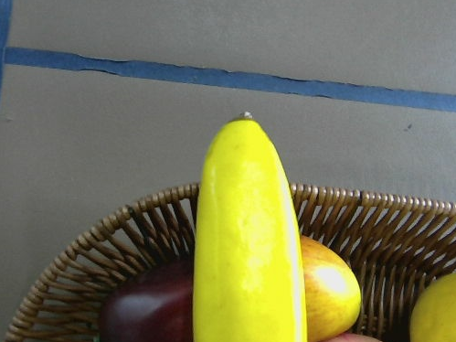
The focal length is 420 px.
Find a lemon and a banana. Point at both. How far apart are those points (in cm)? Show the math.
Lemon: at (445, 324), depth ~ 18.0 cm
Banana: at (248, 304), depth ~ 13.9 cm
Offset in the image plane ~ 9.2 cm
Depth offset = 18.0 - 13.9 = 4.1 cm
Distance = sqrt(offset in the image plane**2 + depth offset**2) = sqrt(9.2**2 + 4.1**2) = 10.1 cm
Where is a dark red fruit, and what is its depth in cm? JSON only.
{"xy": [146, 316], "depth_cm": 18.0}
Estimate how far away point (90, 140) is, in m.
0.243
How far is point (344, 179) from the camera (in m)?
0.247
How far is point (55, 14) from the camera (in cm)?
24.7
